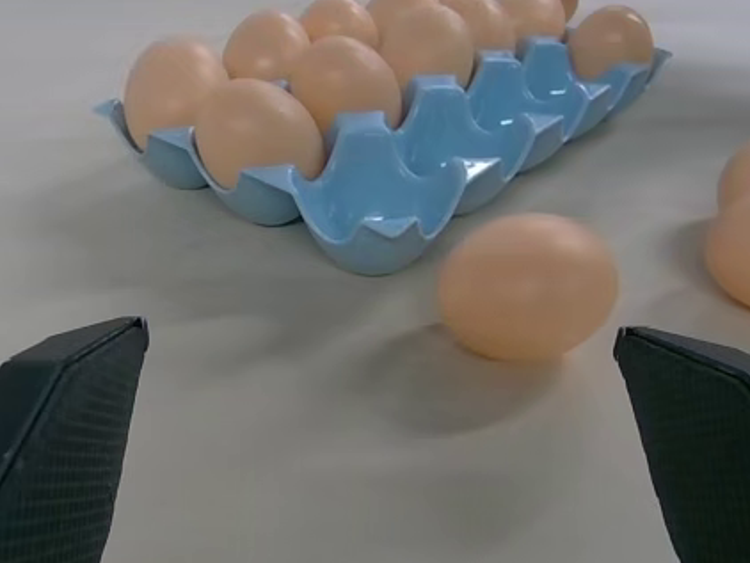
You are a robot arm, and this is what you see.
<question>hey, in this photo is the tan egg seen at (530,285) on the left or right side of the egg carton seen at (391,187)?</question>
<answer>Right.</answer>
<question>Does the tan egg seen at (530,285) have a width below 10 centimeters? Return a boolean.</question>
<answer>True</answer>
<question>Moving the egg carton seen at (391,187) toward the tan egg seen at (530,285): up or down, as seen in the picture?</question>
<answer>Down.</answer>
